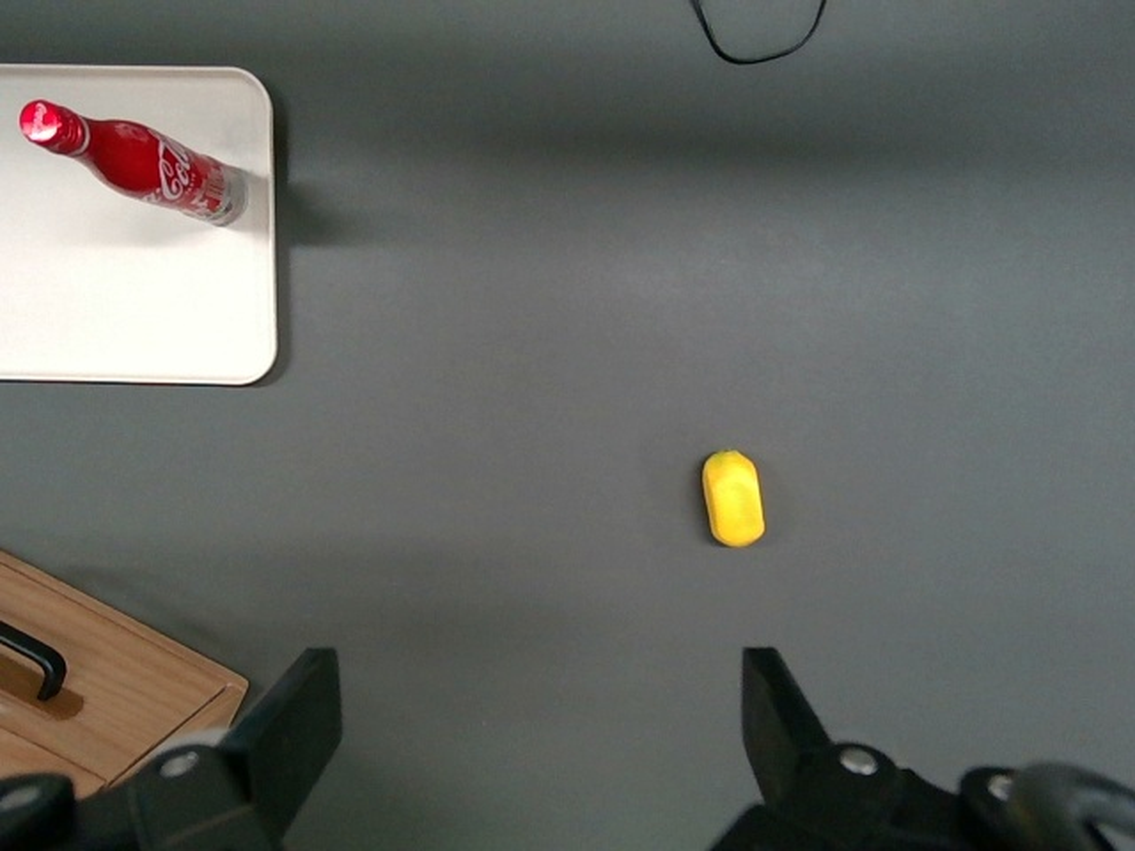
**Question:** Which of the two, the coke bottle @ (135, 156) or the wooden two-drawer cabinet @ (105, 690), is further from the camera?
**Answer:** wooden two-drawer cabinet

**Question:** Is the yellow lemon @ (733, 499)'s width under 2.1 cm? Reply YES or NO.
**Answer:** NO

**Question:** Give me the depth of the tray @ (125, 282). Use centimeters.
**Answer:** 59.9

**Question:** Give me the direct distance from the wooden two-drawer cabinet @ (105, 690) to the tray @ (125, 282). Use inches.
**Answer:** 13.5

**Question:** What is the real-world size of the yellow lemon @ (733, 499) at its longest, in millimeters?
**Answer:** 81

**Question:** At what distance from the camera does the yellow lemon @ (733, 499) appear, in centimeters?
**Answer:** 55.4

